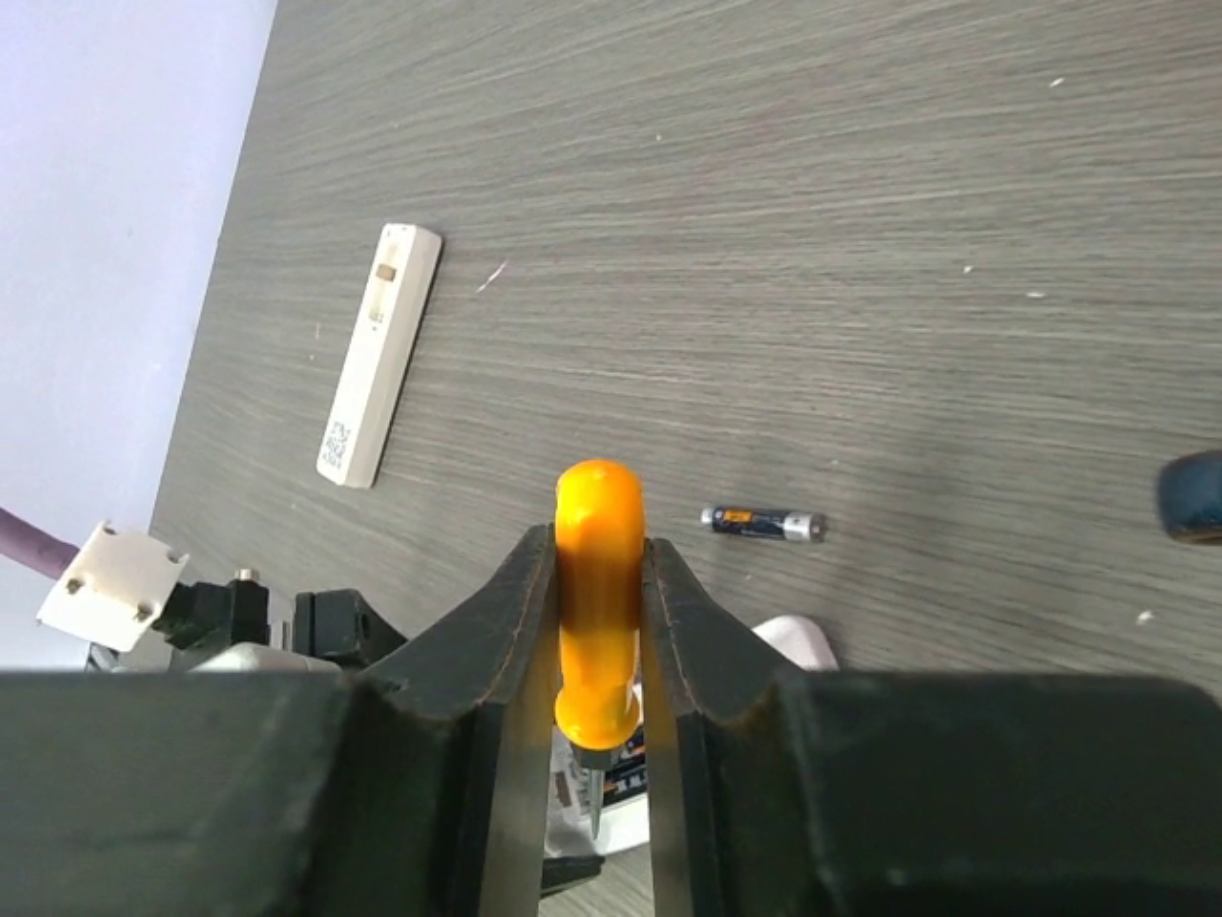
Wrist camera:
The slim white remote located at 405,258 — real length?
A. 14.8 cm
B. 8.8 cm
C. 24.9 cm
A.
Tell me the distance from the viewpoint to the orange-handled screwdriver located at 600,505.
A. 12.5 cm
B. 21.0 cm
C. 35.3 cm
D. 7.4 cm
A.
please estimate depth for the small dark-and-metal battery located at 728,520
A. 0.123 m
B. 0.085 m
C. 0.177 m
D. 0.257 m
D.
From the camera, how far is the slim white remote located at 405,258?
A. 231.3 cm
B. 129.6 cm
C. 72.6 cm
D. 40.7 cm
D.
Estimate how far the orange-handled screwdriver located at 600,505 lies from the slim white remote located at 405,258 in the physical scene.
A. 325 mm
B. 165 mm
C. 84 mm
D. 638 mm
A.
